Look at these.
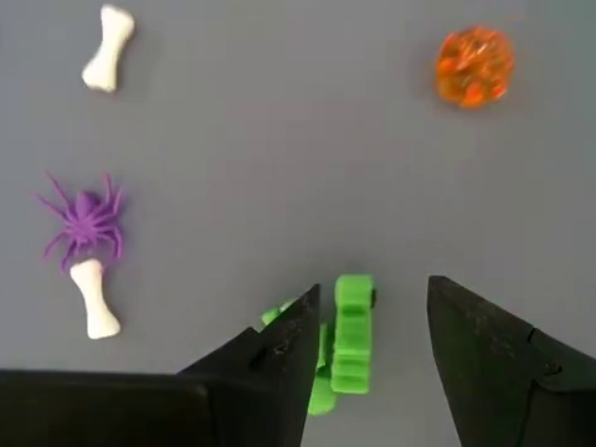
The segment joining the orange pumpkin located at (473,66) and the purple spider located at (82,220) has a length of 13 cm.
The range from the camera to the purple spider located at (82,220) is 13 cm.
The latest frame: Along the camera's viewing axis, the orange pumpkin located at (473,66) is 12 cm out.
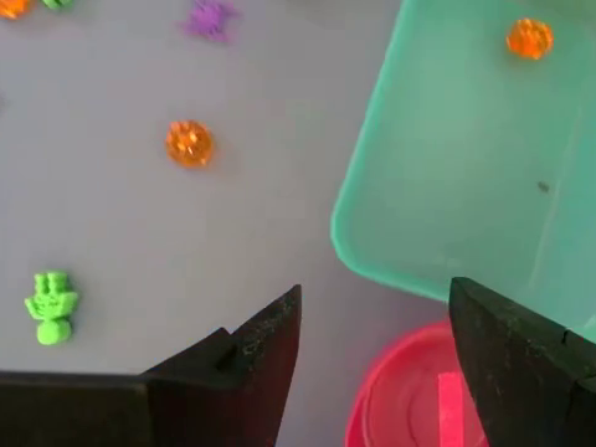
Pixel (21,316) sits 22 cm from the camera.
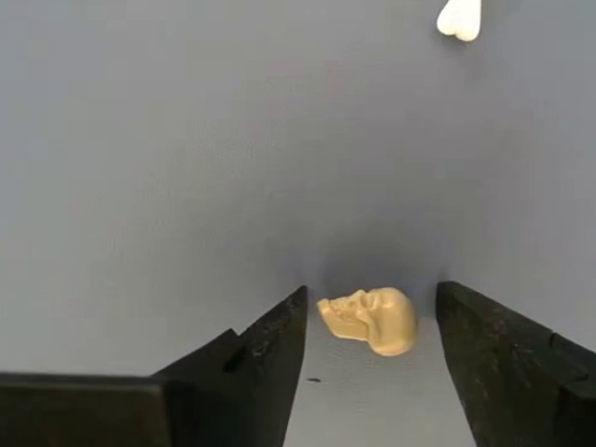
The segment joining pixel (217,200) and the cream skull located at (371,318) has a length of 5 cm.
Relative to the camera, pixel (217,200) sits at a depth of 11 cm.
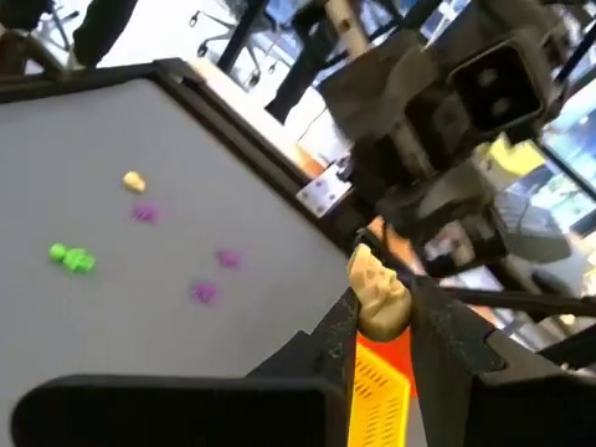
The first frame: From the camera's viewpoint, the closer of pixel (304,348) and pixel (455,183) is pixel (304,348).
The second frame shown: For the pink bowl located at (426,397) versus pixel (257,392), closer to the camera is pixel (257,392).
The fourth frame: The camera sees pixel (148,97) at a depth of 59 cm.
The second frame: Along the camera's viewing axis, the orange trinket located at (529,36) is 21 cm out.
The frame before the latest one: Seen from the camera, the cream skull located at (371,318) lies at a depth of 10 cm.
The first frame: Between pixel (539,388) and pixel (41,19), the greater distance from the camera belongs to pixel (41,19).
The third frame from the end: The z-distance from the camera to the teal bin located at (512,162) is 22 cm.
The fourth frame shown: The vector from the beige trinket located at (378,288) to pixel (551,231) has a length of 116 cm.
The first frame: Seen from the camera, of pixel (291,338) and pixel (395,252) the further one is pixel (395,252).
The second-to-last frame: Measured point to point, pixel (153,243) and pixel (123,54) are 5 cm apart.
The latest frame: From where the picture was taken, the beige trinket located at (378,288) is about 10 cm away.
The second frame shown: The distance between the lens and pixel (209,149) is 22 cm.
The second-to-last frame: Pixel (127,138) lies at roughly 11 cm from the camera.
